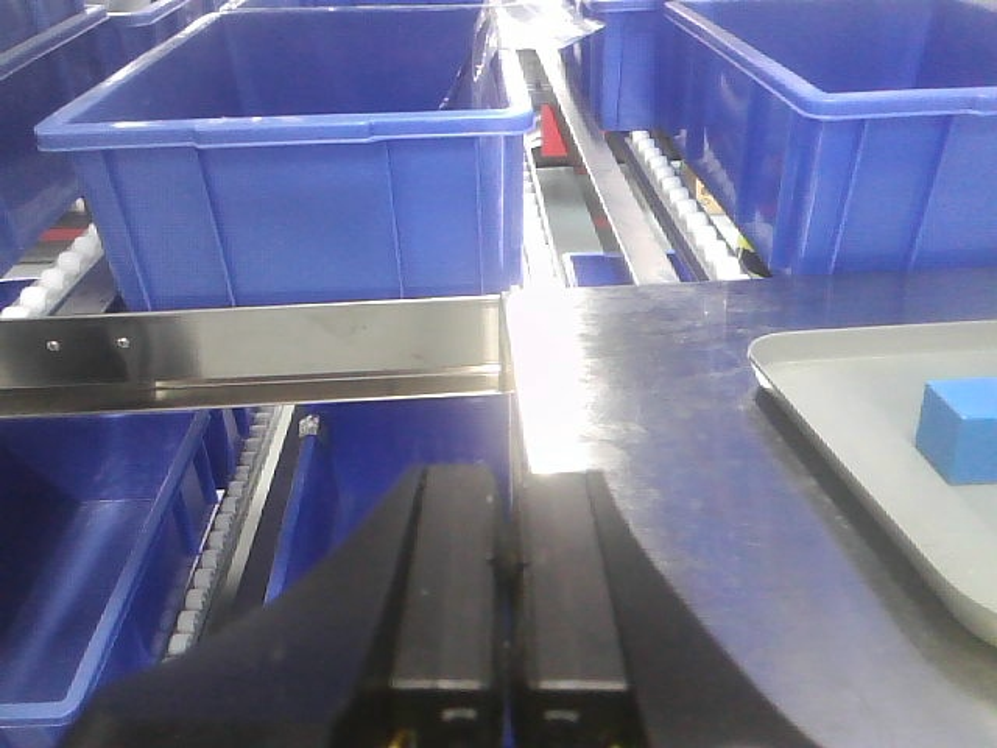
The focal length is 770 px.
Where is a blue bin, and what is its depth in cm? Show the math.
Pixel: (299, 167)
Edges: (77, 165), (522, 145)
Size in pixels = √((522 − 77)² + (165 − 145)²) = 445 px
Actual size ≈ 31.9 cm
Distance from the camera = focal length × actual size / size in pixels = 770 × 31.9 / 445 = 55.2 cm
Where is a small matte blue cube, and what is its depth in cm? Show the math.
Pixel: (957, 427)
Edges: (956, 379), (956, 483)
Size in pixels = 483 − 379 = 104 px
Actual size ≈ 4.8 cm
Distance from the camera = focal length × actual size / size in pixels = 770 × 4.8 / 104 = 35.5 cm
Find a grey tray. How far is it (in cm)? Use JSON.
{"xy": [849, 385], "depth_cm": 43.8}
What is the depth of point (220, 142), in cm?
54.3
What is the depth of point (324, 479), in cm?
115.5
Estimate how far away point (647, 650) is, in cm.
7.7
